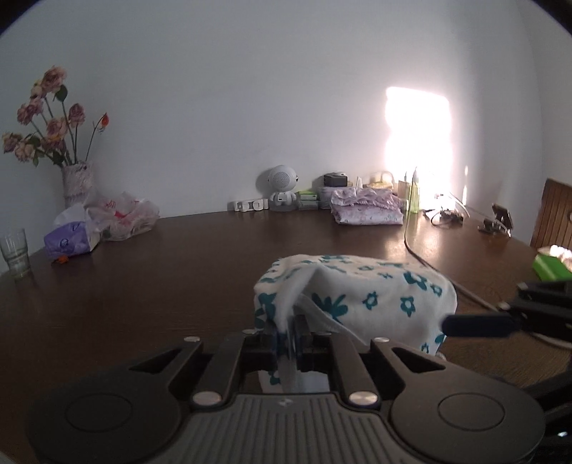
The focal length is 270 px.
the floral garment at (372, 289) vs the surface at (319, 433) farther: the floral garment at (372, 289)
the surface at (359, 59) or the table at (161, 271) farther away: the surface at (359, 59)
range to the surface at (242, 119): 71.0 cm
